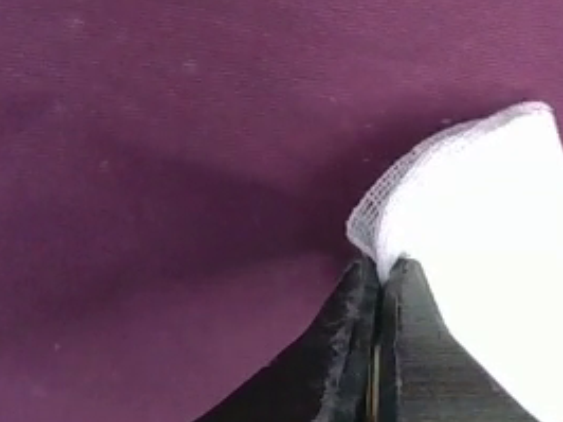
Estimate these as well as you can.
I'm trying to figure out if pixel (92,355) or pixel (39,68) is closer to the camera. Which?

pixel (39,68)

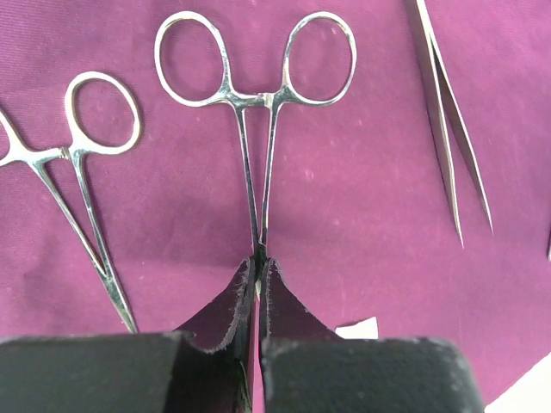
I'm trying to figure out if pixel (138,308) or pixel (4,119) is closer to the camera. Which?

pixel (4,119)

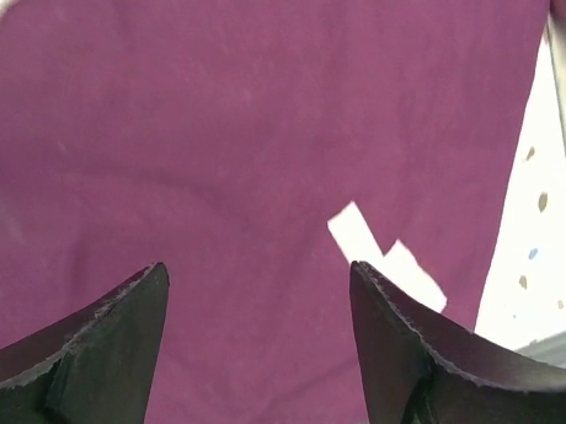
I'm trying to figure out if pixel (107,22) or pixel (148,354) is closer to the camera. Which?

pixel (148,354)

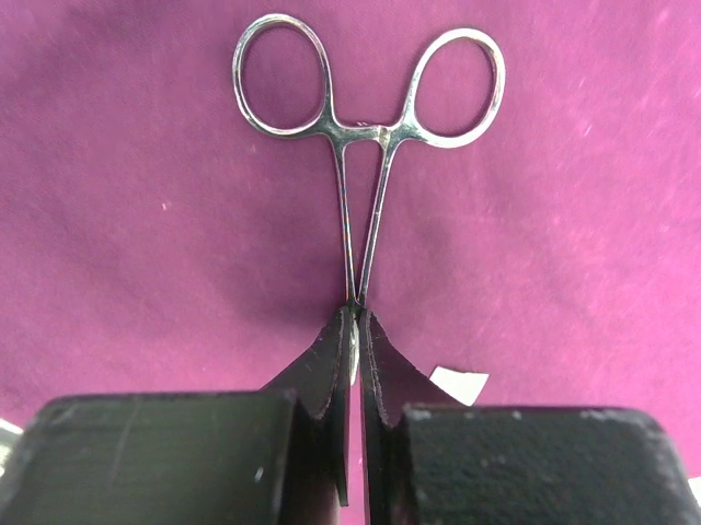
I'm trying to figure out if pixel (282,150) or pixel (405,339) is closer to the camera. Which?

pixel (282,150)

